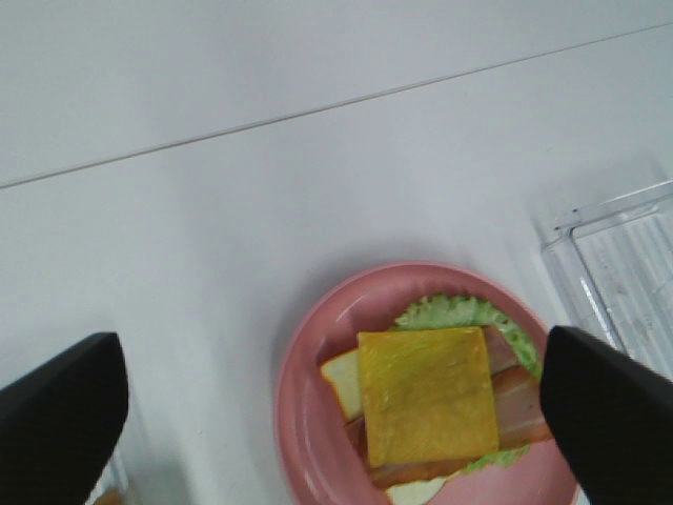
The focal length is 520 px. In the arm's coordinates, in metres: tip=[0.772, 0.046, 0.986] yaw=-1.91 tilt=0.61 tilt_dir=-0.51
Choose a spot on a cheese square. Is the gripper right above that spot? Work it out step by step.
Cheese square: pixel (428, 404)
Going straight down, the gripper lands at: (283, 357)
Error right in the picture ≈ 0.094 m
Error up in the picture ≈ -0.027 m
Picture right, in the arm's axes = (cos(yaw), sin(yaw)) = (cos(-1.91), sin(-1.91)) = (-0.333, -0.943)
Picture up, in the arm's axes = (-sin(yaw), cos(yaw)) = (0.943, -0.333)
Move = error right * picture right + error up * picture up = 0.094 * (-0.333, -0.943) + (-0.027) * (0.943, -0.333) = (-0.057, -0.080) m
New position = tip + move = (0.772, 0.046) + (-0.057, -0.080) = (0.715, -0.034) m
Length of the move = sqrt((-0.057)^2 + (-0.080)^2) = 0.098 m
Lined up (within 0.02 m)? 0.098 >= 0.02, so no
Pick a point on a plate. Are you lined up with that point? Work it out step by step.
Plate: pixel (326, 473)
Going straight down, the gripper lands at: (283, 357)
Error right in the picture ≈ 0.032 m
Error up in the picture ≈ -0.073 m
Picture right, in the arm's axes = (cos(yaw), sin(yaw)) = (cos(-1.91), sin(-1.91)) = (-0.333, -0.943)
Picture up, in the arm's axes = (-sin(yaw), cos(yaw)) = (0.943, -0.333)
Move = error right * picture right + error up * picture up = 0.032 * (-0.333, -0.943) + (-0.073) * (0.943, -0.333) = (-0.079, -0.006) m
New position = tip + move = (0.772, 0.046) + (-0.079, -0.006) = (0.693, 0.040) m
Length of the move = sqrt((-0.079)^2 + (-0.006)^2) = 0.079 m
Lined up (within 0.02 m)? 0.079 >= 0.02, so no
